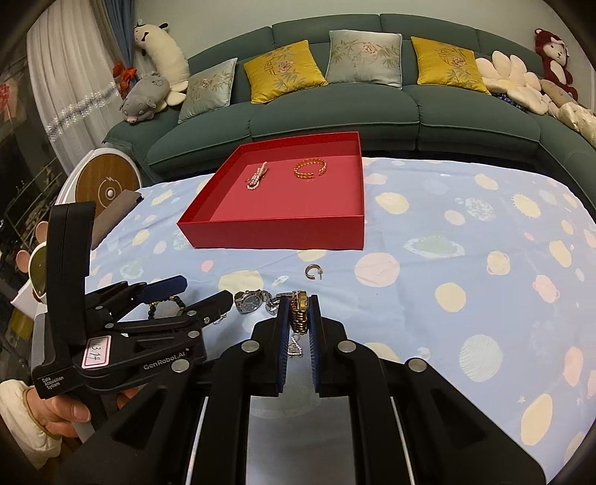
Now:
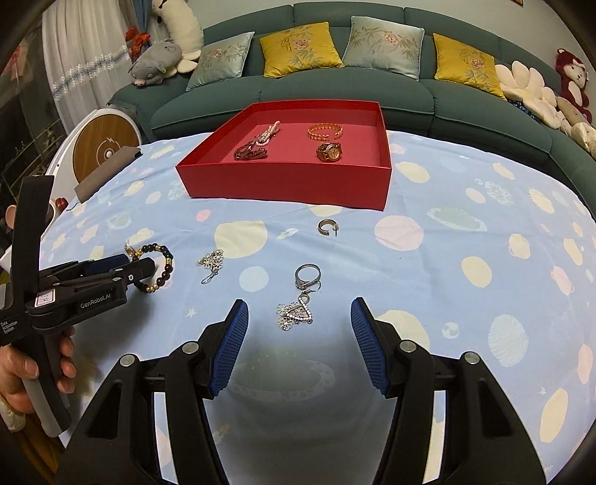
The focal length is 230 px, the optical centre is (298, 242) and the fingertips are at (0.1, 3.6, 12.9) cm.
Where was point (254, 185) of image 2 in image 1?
[248, 237]
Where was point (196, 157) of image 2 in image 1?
[194, 210]
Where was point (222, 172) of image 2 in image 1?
[218, 227]
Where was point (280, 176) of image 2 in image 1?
[268, 230]
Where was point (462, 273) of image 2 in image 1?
[436, 301]
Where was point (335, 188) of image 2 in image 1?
[319, 235]
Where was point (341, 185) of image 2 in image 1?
[323, 232]
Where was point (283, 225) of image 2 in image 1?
[275, 273]
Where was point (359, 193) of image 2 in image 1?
[340, 236]
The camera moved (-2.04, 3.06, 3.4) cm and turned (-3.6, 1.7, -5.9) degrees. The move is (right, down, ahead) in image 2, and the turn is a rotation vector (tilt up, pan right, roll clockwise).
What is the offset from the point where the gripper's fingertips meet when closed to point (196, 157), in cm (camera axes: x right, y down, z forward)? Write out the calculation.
Same point in image 1: (194, 210)
Lens distortion: too large to triangulate
Depth by eye ≈ 26.7 cm
Right of the camera ≈ -13.4 cm
Down from the camera ≈ -11.1 cm
From the fingertips = (right, down, depth) - fingertips = (-13.4, -11.1, 26.7) - (0.1, 3.6, 12.9) = (-13.5, -14.7, 13.8) cm
Between the fingers? no
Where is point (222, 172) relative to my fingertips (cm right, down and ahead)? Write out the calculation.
Same point in image 1: (218, 227)
Lens distortion: too large to triangulate
Depth by eye ≈ 22.7 cm
Right of the camera ≈ -8.1 cm
Down from the camera ≈ -7.4 cm
From the fingertips = (right, down, depth) - fingertips = (-8.1, -7.4, 22.7) - (0.1, 3.6, 12.9) = (-8.2, -11.0, 9.8) cm
Between the fingers? no
